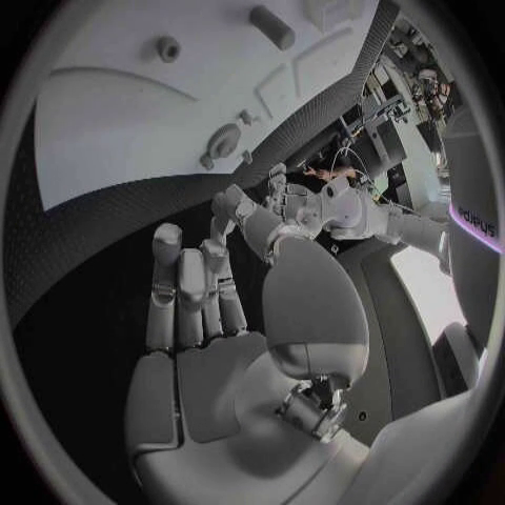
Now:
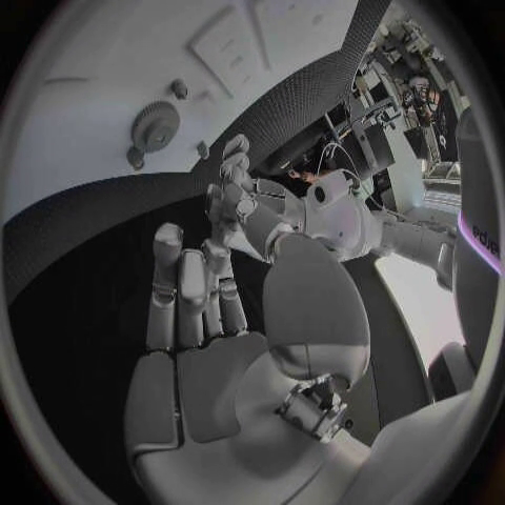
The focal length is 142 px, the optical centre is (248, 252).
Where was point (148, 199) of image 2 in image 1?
[198, 195]
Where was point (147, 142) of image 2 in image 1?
[220, 152]
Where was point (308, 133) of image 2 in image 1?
[323, 132]
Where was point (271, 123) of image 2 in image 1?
[295, 132]
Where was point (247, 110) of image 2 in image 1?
[280, 126]
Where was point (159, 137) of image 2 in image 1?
[228, 149]
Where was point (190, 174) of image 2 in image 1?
[232, 175]
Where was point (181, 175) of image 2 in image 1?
[225, 176]
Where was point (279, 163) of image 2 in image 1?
[296, 161]
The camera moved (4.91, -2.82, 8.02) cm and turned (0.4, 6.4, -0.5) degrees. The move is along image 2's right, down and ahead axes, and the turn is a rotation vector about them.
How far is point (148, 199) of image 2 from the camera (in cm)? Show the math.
Match in image 1: (198, 195)
Lens distortion: too large to triangulate
Estimated depth ≈ 26.2 cm
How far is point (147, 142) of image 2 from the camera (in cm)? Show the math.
Match in image 1: (220, 152)
Lens distortion: too large to triangulate
Estimated depth ≈ 11.7 cm
